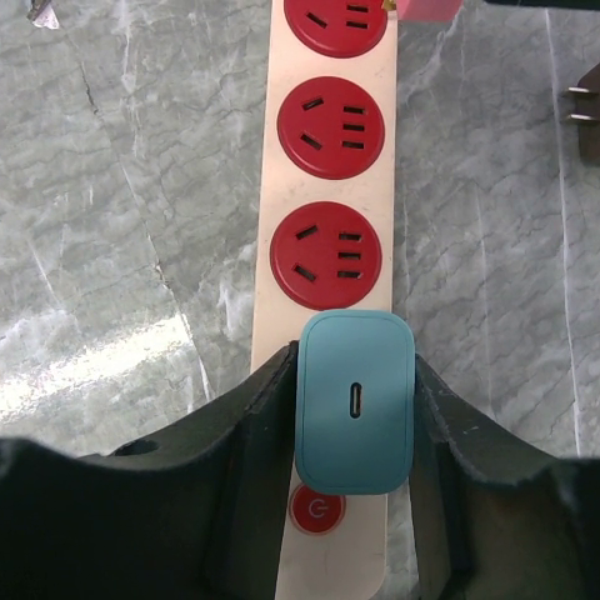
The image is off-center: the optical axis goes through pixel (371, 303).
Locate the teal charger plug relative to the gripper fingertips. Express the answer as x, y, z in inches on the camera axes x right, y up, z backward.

[0.1, -0.1, 1.1]

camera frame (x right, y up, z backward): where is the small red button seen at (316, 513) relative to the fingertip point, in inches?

[-0.4, -1.8, 0.1]

